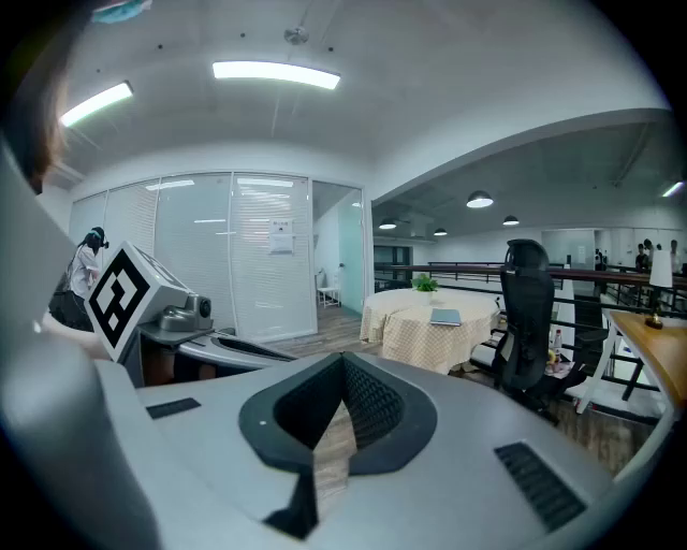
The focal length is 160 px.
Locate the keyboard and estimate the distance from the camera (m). I don't see a keyboard.
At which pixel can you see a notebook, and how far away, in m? <444, 316>, 0.76 m
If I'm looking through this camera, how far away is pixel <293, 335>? Seen from the camera, pixel <293, 335> lies at a depth of 2.25 m.
